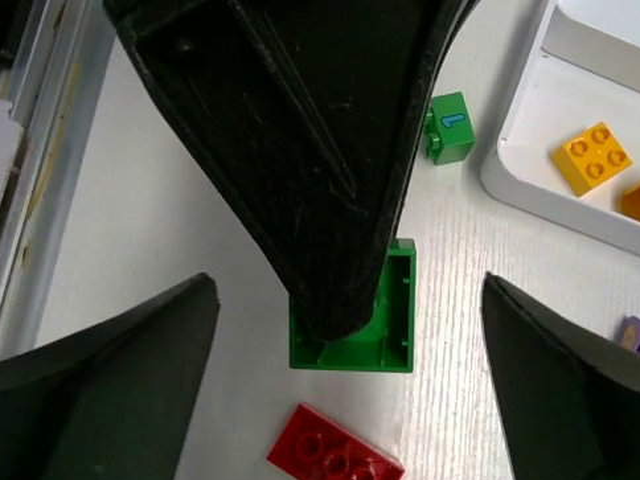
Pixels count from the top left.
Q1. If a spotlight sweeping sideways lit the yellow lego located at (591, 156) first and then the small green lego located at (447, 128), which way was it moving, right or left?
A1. left

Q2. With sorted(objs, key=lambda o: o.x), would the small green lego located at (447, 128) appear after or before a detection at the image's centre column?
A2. after

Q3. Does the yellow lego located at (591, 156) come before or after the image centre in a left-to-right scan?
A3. after

